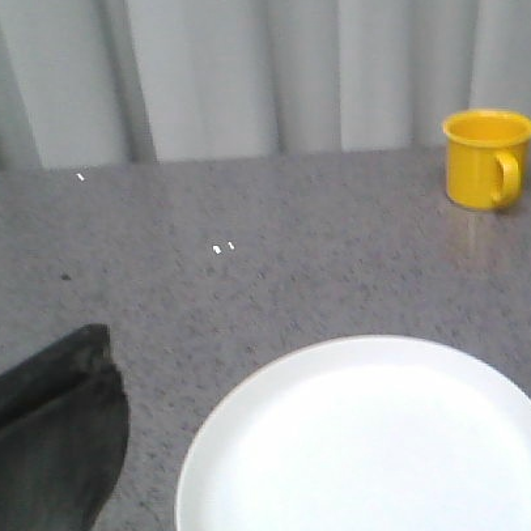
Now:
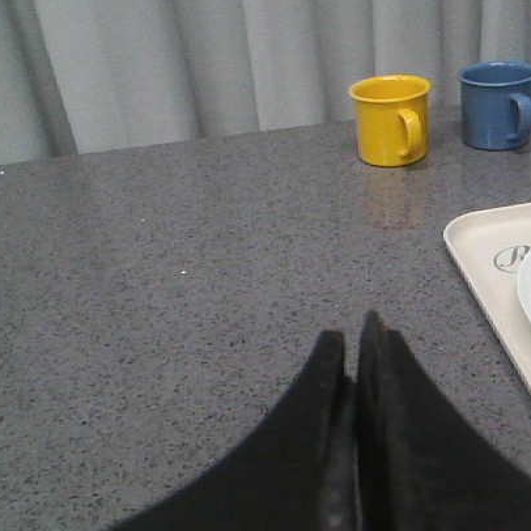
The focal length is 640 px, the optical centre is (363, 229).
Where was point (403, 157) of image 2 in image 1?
[495, 202]
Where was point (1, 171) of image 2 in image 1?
[80, 175]
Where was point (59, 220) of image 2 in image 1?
[133, 240]
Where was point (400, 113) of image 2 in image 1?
[498, 157]
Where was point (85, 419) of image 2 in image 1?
[143, 499]
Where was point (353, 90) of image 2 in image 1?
[448, 126]
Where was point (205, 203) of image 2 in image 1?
[281, 235]
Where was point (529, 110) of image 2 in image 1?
out of view
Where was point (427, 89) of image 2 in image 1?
[529, 131]
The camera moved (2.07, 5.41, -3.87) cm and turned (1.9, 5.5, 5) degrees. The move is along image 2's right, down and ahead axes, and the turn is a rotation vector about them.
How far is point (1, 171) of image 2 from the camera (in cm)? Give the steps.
Same point in image 1: (80, 175)
Lens distortion: small
Corrected for the turn = (80, 175) rotated by (-1.9, -5.5, -5) degrees = (1, 223)
Parallax in y = 223 - 171 = 52 px
Pixels from centre = 223 - 229 = -6 px
Depth = (focal length · move down - pixels from centre · move ahead) / parallax = (640 · 5.41 - (-6) · (-3.87)) / 52 = (3462.4 - 23.22) / 52 = 3439.18 / 52 = 66.1 cm
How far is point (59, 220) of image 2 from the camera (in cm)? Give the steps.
Same point in image 1: (133, 240)
Lens distortion: small
Corrected for the turn = (133, 240) rotated by (-1.9, -5.5, -5) degrees = (63, 286)
Parallax in y = 286 - 220 = 66 px
Pixels from centre = 286 - 229 = 57 px
Depth = (focal length · move down - pixels from centre · move ahead) / parallax = (640 · 5.41 - 57 · (-3.87)) / 66 = (3462.4 - (-220.59)) / 66 = 3682.99 / 66 = 55.8 cm
